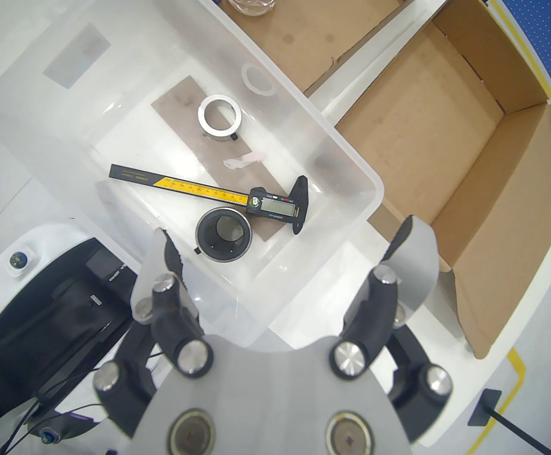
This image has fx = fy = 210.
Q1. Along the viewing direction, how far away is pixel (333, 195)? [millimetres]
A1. 264 millimetres

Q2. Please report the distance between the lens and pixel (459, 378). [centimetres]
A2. 32.5 centimetres

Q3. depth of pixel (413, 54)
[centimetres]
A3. 28.3 centimetres

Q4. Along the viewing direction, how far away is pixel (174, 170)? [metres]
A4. 0.244 metres

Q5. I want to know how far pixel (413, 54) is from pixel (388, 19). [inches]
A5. 2.4 inches

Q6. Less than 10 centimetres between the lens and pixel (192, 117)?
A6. no

